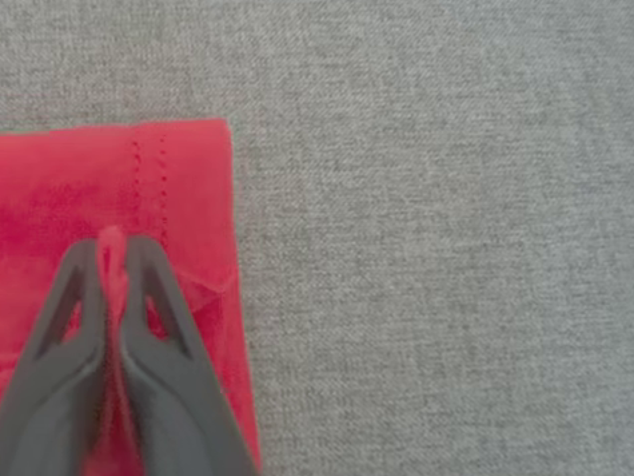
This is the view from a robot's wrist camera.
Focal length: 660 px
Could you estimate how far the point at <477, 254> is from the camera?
0.160 m

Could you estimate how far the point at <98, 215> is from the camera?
0.121 m

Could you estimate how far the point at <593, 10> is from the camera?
0.192 m

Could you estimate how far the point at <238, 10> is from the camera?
0.161 m

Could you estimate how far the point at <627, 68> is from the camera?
0.189 m

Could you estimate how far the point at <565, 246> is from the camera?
0.167 m

